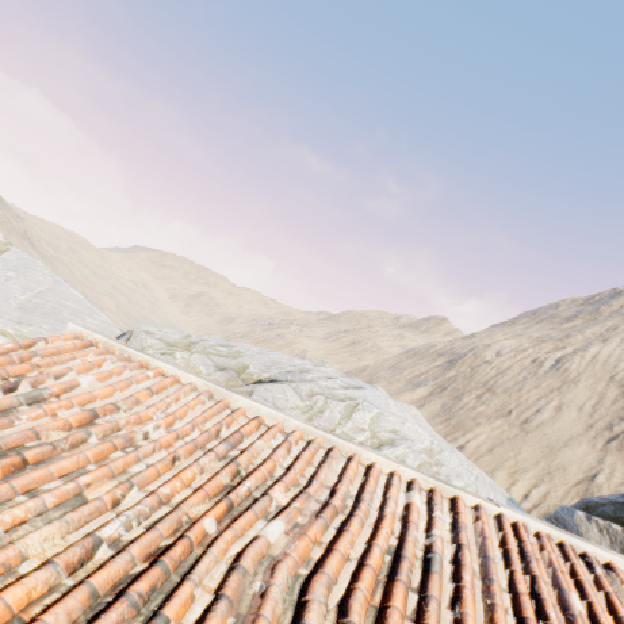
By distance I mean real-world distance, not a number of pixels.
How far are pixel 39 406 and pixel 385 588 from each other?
2.49 m

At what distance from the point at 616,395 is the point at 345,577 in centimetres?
4584

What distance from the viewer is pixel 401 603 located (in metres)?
2.24

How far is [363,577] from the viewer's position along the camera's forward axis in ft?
7.65

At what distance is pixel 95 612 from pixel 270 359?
15707 mm

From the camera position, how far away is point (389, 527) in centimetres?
288

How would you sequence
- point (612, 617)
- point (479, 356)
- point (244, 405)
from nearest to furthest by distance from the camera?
1. point (612, 617)
2. point (244, 405)
3. point (479, 356)

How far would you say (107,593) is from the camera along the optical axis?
1900 mm

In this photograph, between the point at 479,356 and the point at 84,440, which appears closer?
the point at 84,440

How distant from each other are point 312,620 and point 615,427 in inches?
1597

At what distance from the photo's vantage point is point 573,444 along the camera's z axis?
3284 centimetres

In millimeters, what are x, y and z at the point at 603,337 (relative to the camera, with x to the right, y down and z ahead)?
(35387, 3285, 50498)

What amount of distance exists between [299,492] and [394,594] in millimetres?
945

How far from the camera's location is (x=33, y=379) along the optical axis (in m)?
3.35

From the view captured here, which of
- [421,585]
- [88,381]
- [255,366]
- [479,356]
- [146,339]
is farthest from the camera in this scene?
[479,356]

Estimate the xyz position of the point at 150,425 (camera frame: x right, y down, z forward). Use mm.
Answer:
(-1158, 838, 3188)

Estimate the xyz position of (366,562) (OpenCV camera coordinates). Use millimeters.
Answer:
(321, 1470, 2465)

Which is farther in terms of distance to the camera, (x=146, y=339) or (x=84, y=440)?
(x=146, y=339)

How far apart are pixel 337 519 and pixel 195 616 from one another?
3.92 ft

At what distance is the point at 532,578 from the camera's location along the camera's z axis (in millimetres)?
2778

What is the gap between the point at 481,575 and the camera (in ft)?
8.95

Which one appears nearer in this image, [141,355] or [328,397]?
[141,355]

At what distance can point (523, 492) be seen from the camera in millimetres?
28679
